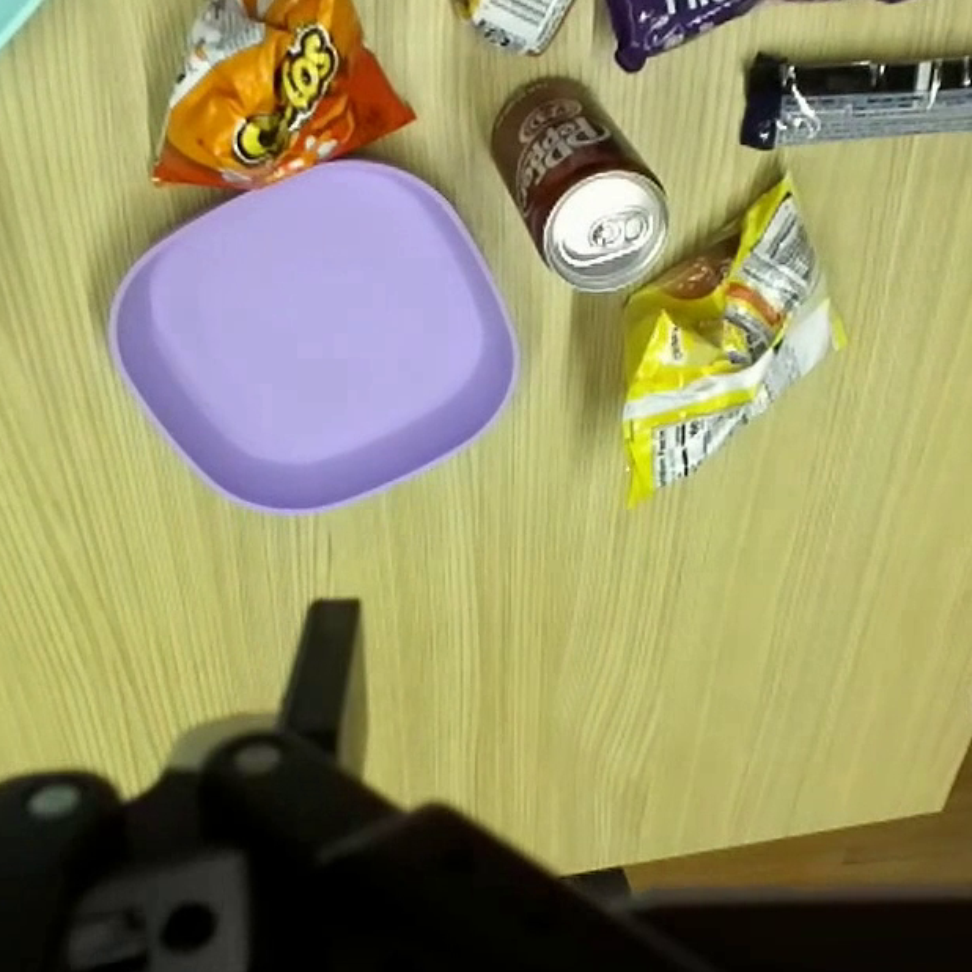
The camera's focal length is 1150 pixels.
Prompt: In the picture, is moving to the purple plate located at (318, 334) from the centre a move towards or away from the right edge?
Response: away from

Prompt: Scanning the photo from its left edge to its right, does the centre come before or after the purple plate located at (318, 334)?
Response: after

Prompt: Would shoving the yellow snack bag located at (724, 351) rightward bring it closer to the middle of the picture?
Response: no

